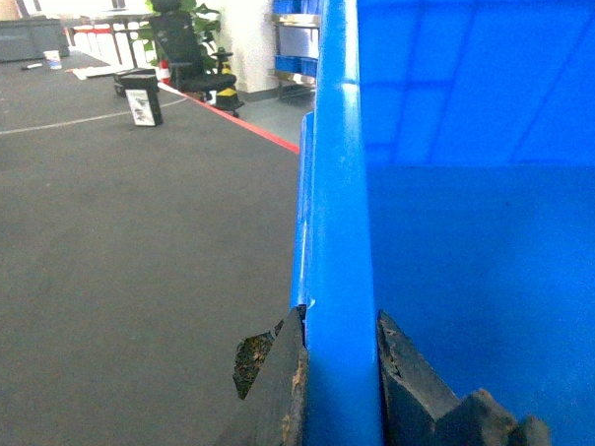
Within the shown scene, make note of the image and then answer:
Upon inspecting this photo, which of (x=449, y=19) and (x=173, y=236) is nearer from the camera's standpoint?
(x=449, y=19)

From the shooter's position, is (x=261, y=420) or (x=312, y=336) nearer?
(x=261, y=420)

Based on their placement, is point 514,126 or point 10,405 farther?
point 10,405

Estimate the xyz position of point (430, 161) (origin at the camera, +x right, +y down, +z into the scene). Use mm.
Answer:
(106, -48, 316)

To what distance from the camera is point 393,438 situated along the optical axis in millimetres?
79

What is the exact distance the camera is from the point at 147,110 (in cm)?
121.0

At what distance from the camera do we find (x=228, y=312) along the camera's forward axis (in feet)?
1.580

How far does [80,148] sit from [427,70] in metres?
1.068

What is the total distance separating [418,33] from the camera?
23.6 centimetres

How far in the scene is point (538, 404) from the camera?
22.5 centimetres

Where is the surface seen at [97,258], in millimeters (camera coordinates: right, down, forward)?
(-306, 55, 609)

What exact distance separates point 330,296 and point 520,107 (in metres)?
0.253

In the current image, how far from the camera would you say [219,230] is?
665 mm

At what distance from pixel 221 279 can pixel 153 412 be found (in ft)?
0.680

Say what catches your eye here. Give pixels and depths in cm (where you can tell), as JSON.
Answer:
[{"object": "plant", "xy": [202, 27]}, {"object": "small sign", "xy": [142, 99], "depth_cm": 119.9}, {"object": "office chair", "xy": [191, 59]}]

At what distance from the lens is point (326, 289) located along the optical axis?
0.311ft

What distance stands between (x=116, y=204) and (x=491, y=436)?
2.670ft

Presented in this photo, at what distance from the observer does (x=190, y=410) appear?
366 mm
